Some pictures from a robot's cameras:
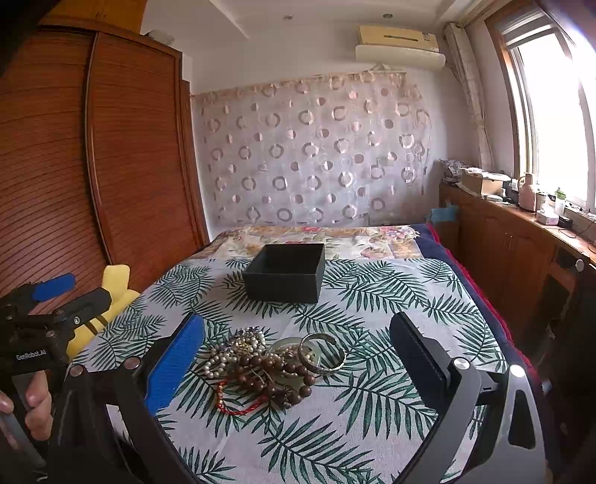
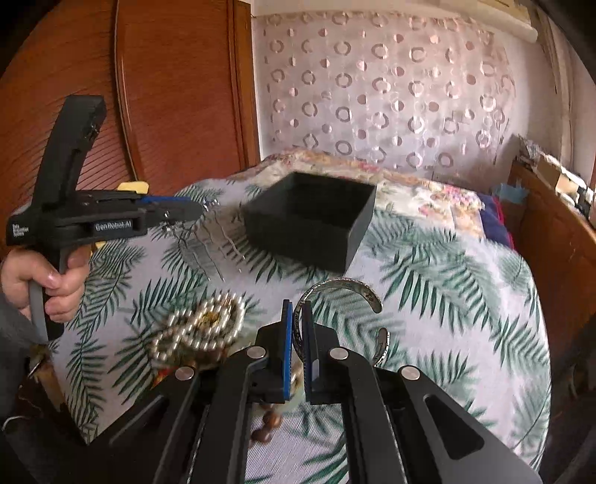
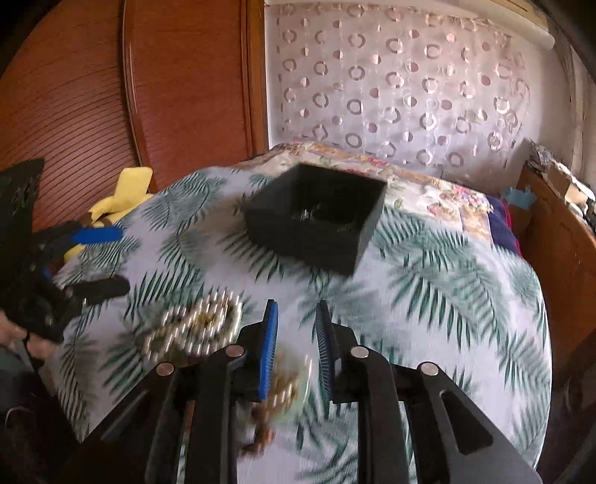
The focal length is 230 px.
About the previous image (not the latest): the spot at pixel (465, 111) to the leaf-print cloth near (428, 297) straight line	77 inches.
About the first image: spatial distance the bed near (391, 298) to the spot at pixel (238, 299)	11 inches.
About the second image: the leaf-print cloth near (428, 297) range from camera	8 inches.
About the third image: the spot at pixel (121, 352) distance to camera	6 inches.
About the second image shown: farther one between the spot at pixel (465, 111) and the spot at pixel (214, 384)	The spot at pixel (465, 111).
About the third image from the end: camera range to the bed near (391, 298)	14 inches.
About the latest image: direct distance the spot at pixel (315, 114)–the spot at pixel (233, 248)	80 inches.
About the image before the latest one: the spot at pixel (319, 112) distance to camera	71 inches.
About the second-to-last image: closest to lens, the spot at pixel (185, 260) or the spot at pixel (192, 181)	The spot at pixel (185, 260).
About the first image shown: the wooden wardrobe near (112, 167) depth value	29 inches.
